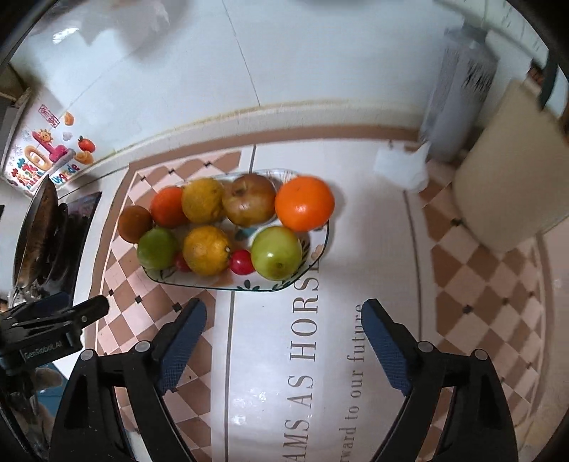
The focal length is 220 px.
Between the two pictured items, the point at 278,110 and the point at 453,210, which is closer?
the point at 453,210

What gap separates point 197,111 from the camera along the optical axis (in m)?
0.321

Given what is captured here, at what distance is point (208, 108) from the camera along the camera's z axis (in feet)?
1.039

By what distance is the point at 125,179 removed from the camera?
401 millimetres

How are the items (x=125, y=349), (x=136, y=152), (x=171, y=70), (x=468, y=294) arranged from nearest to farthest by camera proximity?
(x=468, y=294)
(x=171, y=70)
(x=125, y=349)
(x=136, y=152)

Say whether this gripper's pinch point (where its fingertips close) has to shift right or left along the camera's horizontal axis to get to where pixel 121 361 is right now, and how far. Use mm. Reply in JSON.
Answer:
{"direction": "left", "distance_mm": 63}

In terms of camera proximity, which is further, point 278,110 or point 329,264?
point 278,110

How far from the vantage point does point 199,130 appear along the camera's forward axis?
1.153ft

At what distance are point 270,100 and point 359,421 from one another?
0.470 metres

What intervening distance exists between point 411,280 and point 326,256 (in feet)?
0.358

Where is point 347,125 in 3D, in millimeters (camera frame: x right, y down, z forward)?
(111, -199, 330)

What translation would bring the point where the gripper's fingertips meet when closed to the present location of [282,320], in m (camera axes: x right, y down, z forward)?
(-0.002, 0.054, 0.111)

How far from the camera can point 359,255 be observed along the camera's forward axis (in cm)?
25.1

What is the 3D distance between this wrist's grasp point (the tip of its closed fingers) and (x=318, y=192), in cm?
12.1

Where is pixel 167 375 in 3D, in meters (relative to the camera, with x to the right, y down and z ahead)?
(-0.043, 0.050, 0.062)

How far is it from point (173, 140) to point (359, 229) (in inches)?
15.06

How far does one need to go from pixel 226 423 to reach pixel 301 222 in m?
0.265

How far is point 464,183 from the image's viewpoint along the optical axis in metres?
0.218

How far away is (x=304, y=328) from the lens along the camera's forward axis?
233 millimetres

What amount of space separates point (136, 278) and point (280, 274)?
0.255m

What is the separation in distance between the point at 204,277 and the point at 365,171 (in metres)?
0.264

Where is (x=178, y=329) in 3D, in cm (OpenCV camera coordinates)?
(-4.5, 3.8, 8.1)

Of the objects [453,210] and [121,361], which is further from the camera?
[453,210]

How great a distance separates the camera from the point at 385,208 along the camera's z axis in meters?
0.267

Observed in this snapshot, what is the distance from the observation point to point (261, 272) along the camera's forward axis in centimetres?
21.6

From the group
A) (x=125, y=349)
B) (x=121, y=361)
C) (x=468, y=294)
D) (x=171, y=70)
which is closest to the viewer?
(x=121, y=361)

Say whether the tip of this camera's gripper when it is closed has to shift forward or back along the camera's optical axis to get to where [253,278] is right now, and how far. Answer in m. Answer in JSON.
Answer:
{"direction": "forward", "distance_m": 0.119}
